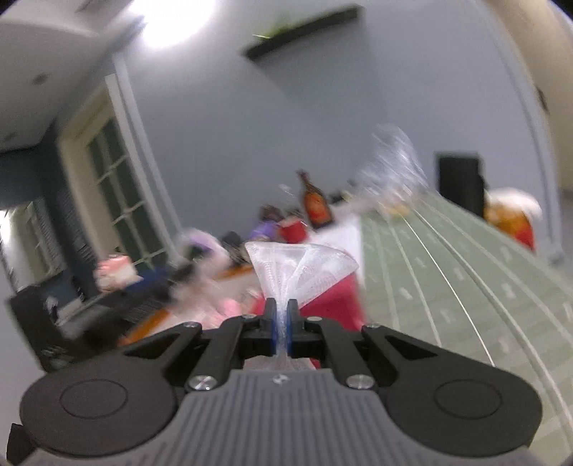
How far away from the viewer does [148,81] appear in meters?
1.24

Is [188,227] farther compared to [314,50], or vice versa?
[188,227]

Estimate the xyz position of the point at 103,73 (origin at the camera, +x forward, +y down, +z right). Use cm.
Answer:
(129.0, -118.7, -125.3)

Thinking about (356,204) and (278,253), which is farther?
(356,204)

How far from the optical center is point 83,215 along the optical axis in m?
1.68

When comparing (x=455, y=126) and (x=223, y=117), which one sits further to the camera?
(x=223, y=117)

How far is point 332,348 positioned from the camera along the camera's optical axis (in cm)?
7.3

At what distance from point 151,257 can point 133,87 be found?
1.18 m

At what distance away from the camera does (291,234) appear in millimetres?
995

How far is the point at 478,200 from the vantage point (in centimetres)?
57.9

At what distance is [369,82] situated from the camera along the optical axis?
1006 mm

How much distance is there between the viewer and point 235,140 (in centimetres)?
123.3

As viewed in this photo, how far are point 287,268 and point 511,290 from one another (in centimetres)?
33.4

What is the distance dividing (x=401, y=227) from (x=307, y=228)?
50.7cm

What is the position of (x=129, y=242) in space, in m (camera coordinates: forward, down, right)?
(1.804, 0.002, -1.154)

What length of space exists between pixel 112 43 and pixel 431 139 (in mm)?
2081

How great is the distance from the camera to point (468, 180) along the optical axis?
614mm
